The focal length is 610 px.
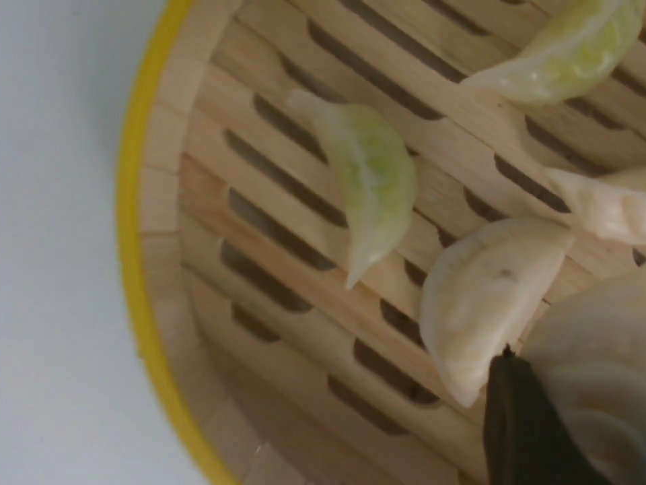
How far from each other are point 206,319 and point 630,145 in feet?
0.45

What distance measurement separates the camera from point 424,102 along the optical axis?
187 millimetres

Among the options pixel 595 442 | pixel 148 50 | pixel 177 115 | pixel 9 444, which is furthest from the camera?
pixel 9 444

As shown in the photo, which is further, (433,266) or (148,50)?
(433,266)

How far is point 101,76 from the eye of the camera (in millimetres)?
229

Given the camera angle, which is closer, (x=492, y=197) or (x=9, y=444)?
(x=492, y=197)

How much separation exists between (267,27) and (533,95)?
0.08 metres

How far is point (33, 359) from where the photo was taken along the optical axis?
230 millimetres

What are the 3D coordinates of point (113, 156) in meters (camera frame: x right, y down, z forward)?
(-0.077, -0.032, 0.228)

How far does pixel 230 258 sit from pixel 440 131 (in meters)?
0.08

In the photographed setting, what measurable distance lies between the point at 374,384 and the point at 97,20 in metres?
0.17

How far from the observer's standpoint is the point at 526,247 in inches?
6.57

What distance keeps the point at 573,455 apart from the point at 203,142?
0.478ft

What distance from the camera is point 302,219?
0.625 feet

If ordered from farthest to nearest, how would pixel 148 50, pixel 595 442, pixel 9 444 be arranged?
pixel 9 444 > pixel 148 50 > pixel 595 442

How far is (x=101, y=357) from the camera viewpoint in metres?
0.23

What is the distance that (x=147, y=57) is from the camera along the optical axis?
15.9 cm

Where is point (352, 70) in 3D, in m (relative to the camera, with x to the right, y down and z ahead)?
(0.009, -0.053, 0.190)

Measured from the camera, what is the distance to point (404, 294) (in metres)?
0.19

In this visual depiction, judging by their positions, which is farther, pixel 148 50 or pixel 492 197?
pixel 492 197

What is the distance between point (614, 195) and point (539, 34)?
0.05m

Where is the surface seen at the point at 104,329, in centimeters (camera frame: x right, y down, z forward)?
(-8.1, 3.2, 22.8)

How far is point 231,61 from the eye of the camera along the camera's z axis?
0.630ft
